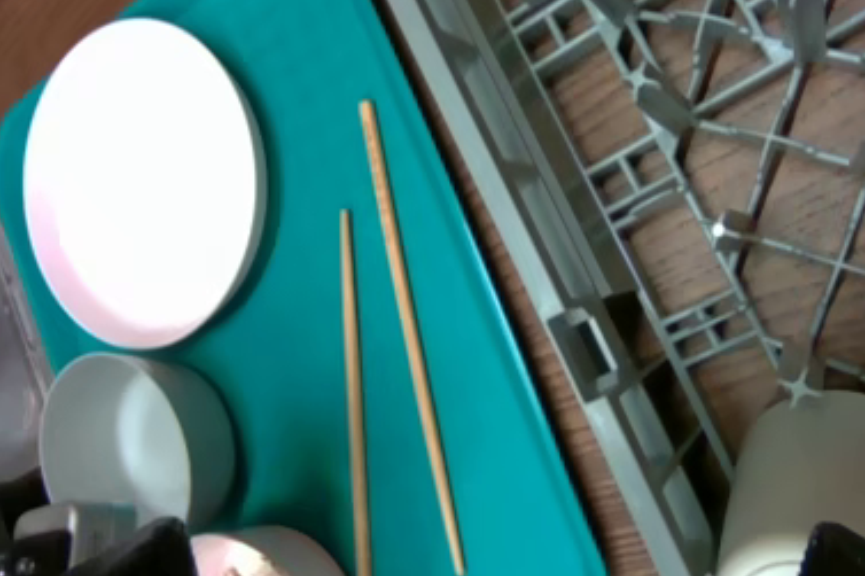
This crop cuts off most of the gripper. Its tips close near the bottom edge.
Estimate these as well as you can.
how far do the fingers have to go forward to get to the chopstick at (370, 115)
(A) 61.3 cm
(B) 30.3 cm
B
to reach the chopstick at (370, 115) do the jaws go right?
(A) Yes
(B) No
B
